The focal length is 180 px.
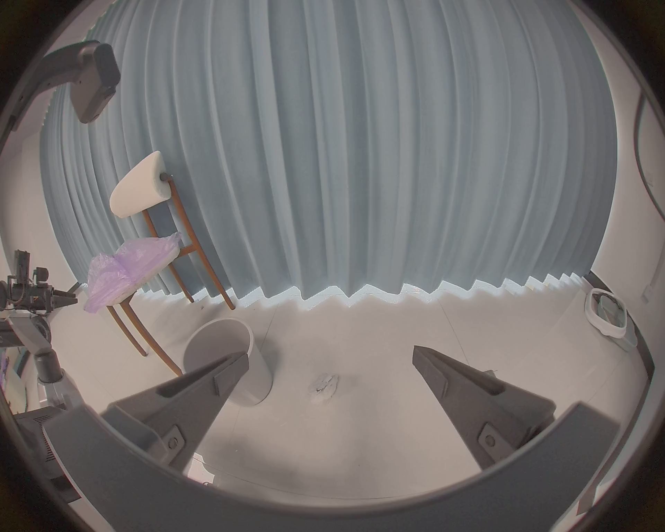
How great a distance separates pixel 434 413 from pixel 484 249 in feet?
2.332

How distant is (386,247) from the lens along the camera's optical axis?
745 mm

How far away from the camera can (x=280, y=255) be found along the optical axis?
0.830 m

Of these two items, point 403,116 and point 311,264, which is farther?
point 311,264

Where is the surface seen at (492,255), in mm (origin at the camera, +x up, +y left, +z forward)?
(56, -783, 695)

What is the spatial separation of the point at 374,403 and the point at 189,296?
1153 millimetres

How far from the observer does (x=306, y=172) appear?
1.985ft

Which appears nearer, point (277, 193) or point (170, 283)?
point (277, 193)

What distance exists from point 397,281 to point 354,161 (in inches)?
21.35

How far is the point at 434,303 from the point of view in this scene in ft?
2.572

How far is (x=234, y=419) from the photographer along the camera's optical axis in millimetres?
420

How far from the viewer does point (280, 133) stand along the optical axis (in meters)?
0.459

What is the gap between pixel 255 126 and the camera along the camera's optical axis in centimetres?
51.0

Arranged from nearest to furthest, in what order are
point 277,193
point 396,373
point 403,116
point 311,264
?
point 403,116, point 396,373, point 277,193, point 311,264

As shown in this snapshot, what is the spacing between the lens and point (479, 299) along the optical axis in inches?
29.92

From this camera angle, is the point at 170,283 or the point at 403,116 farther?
the point at 170,283

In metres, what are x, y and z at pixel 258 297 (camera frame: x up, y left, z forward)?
(-0.172, 0.403, 0.949)

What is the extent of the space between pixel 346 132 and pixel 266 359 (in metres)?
0.836

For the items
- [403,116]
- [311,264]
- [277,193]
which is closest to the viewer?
[403,116]

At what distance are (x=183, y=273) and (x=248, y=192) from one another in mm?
713

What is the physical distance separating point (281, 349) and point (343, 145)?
75.9cm

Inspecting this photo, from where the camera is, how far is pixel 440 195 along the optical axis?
586 mm

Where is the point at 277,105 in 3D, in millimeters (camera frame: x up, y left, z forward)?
(482, 161, 417)
